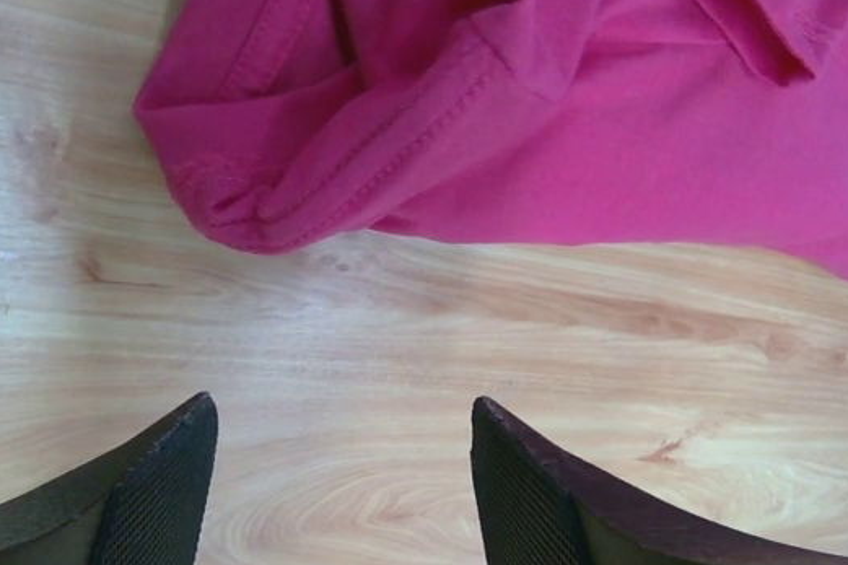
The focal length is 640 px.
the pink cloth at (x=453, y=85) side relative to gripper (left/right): Right.
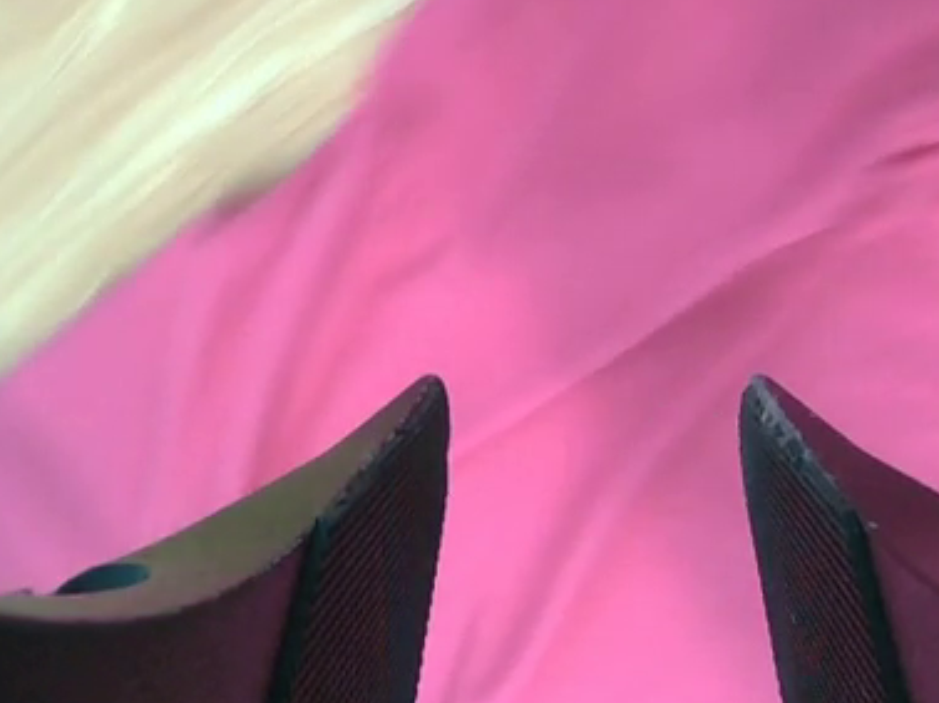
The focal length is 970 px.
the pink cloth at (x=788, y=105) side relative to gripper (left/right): Right.
